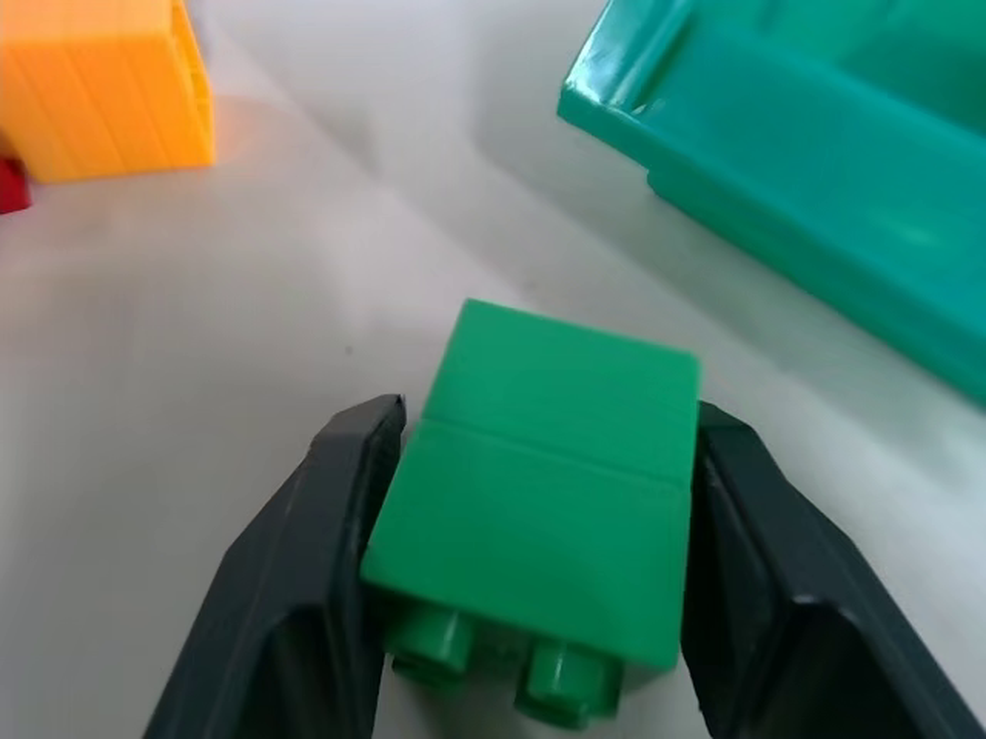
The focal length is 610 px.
Operator: 7 cm: is the green block at (529, 542) wider than that?
Robot: No
